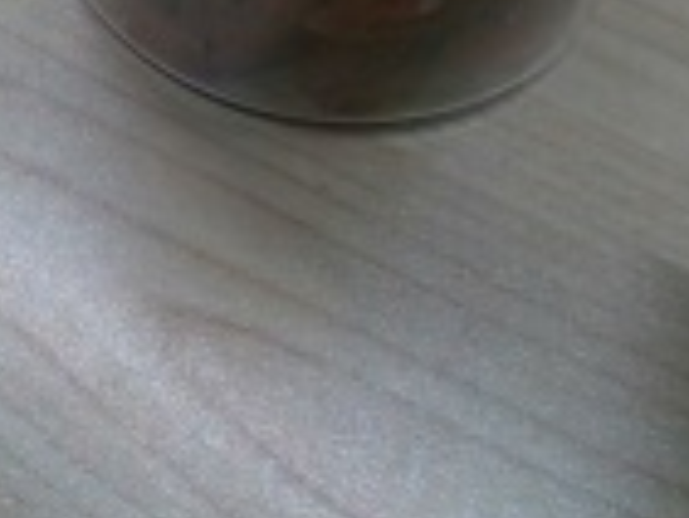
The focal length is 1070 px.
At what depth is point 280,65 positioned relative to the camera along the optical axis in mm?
82

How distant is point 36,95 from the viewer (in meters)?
0.088

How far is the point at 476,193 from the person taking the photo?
3.63 inches

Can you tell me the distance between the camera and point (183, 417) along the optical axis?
3.14 inches

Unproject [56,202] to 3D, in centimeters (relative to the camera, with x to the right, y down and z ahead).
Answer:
(-2.4, -0.4, 8.4)

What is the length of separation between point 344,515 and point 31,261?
30 mm

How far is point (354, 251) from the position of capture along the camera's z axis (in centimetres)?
8.8

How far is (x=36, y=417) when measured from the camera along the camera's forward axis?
78 mm

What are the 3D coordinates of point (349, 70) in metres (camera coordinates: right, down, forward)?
(0.000, -0.015, 0.083)

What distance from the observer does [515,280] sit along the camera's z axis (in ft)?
0.294

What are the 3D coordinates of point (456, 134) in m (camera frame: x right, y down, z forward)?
(0.009, -0.011, 0.094)

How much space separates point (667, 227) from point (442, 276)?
0.020 meters

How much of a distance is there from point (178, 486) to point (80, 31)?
1.59 inches

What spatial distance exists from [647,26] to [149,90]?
47mm

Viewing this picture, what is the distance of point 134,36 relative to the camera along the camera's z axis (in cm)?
8.7

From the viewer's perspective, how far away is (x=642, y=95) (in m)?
0.100
